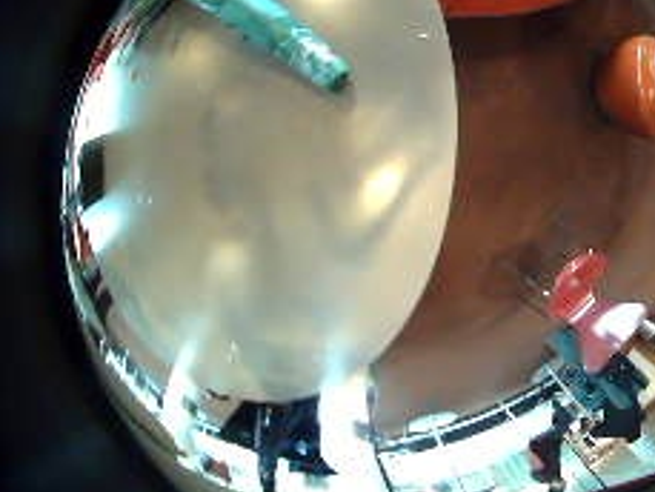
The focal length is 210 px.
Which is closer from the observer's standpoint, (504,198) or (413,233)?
(413,233)

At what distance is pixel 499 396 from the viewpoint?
6.145 ft

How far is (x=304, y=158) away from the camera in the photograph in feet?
0.673

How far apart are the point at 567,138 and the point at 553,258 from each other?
87.6cm

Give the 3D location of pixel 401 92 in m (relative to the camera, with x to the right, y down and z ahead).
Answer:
(0.053, -0.137, 0.158)

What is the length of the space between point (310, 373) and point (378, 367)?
146.5 centimetres

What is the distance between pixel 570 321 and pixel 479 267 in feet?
2.174

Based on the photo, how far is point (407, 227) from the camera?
216 mm

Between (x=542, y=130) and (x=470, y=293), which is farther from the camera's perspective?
(x=470, y=293)

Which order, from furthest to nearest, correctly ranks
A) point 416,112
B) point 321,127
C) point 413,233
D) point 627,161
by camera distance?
point 627,161 > point 413,233 > point 321,127 > point 416,112

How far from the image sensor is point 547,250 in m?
0.894

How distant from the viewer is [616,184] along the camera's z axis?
50.5 centimetres

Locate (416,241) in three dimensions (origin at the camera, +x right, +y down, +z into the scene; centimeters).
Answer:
(9.3, -0.3, 22.1)

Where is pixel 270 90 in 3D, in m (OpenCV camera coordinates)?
(-0.069, -0.135, 0.185)

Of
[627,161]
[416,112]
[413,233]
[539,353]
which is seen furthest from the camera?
[539,353]

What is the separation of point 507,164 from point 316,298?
1083mm

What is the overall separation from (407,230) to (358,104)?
0.134m

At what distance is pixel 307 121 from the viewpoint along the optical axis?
0.190 metres

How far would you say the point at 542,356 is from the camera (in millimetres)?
1460

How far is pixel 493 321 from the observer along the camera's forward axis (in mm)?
1236

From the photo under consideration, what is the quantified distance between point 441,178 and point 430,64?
11.5cm

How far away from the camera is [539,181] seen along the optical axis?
0.722 metres

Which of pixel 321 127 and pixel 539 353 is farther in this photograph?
pixel 539 353
